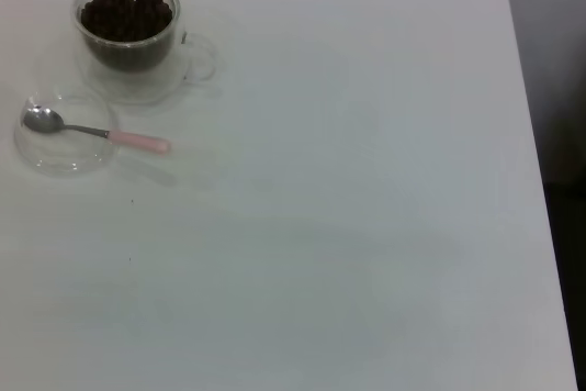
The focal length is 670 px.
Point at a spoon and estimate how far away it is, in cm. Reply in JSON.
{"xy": [44, 121], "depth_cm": 57.5}
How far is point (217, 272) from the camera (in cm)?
52.0
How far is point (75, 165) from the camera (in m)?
0.561
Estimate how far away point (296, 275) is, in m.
0.523
